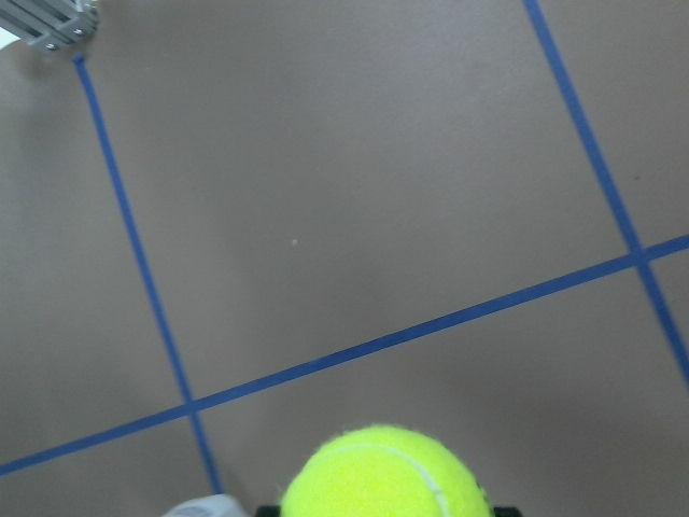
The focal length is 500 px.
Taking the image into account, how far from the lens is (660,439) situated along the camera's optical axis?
36.3 centimetres

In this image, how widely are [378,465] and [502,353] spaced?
0.889ft

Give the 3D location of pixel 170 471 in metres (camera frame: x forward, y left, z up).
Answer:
(0.447, 0.157, -0.193)

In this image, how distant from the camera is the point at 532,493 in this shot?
38.0 cm

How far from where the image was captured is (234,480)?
1.419 ft

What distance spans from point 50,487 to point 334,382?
302 millimetres

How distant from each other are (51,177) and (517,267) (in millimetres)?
445

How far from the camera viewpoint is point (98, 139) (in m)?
0.479

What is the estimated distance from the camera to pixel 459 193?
0.403 meters

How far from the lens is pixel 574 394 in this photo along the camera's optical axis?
1.236ft

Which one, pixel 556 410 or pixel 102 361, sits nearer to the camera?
pixel 556 410

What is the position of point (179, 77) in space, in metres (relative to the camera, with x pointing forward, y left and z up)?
(0.463, 0.154, 0.168)

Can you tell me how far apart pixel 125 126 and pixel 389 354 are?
12.84 inches

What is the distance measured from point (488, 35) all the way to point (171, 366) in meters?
0.394

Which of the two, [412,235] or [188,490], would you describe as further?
[188,490]

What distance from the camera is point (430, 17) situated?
1.357 ft

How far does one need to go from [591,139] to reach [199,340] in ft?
1.203

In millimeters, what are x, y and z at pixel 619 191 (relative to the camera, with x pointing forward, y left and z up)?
(377, -209, 50)

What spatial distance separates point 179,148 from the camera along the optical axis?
0.460 meters

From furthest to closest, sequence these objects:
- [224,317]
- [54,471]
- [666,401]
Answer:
1. [54,471]
2. [224,317]
3. [666,401]

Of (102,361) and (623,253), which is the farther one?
(102,361)

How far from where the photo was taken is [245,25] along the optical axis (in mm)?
450

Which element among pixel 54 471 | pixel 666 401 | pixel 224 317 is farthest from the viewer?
pixel 54 471
